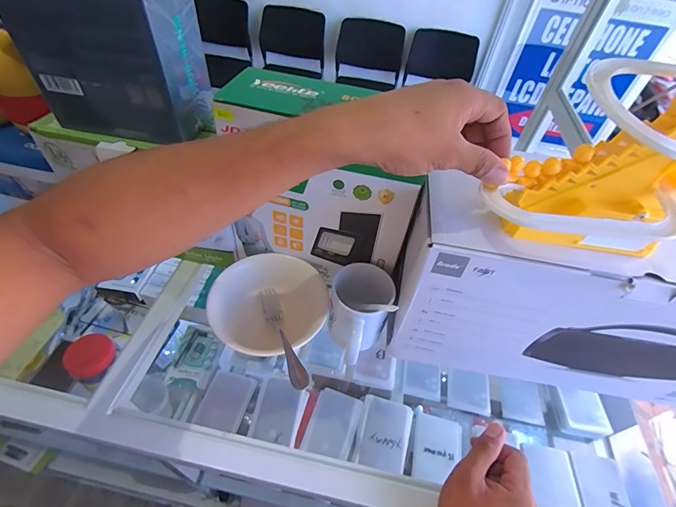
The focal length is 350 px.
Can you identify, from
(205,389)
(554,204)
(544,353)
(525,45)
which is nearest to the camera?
(554,204)

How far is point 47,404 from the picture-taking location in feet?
1.306

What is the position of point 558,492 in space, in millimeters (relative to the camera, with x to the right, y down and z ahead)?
(379, 410, 595)

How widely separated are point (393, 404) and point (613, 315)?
0.437 meters

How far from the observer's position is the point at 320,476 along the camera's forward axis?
38.1cm

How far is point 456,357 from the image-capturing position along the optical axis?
452mm

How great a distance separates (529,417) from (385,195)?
1.895 ft

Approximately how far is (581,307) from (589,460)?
1.645ft

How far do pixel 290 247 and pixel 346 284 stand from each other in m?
0.098

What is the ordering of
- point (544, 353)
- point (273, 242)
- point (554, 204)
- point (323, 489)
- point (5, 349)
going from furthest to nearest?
point (273, 242) > point (544, 353) > point (323, 489) > point (554, 204) > point (5, 349)

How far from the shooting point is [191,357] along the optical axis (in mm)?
702

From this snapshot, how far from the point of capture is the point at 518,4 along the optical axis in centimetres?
214.8

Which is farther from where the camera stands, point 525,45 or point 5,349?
point 525,45

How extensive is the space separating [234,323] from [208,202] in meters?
0.240

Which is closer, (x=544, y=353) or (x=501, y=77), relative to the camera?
(x=544, y=353)

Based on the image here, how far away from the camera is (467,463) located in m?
0.347

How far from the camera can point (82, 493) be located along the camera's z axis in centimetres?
109.8

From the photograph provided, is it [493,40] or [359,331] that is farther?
[493,40]

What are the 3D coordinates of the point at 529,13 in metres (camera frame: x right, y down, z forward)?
(1.189, -1.484, 2.146)

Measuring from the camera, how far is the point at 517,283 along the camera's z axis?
33.8cm

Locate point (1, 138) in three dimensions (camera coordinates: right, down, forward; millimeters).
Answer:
(-467, -160, 480)

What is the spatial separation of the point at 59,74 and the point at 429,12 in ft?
8.308

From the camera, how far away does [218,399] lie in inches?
25.79
